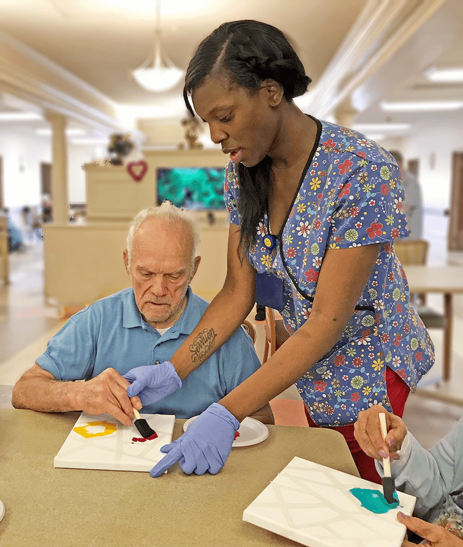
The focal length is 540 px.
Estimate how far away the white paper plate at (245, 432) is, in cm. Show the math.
Edge pixels: (183, 430), (268, 431)
Real size ≈ 17.6 cm
Apparent size = √((268 - 183)² + (431 - 430)²) = 85 px
Depth = focal length × real size / apparent size = 540 × 17.6 / 85 = 111.8 cm
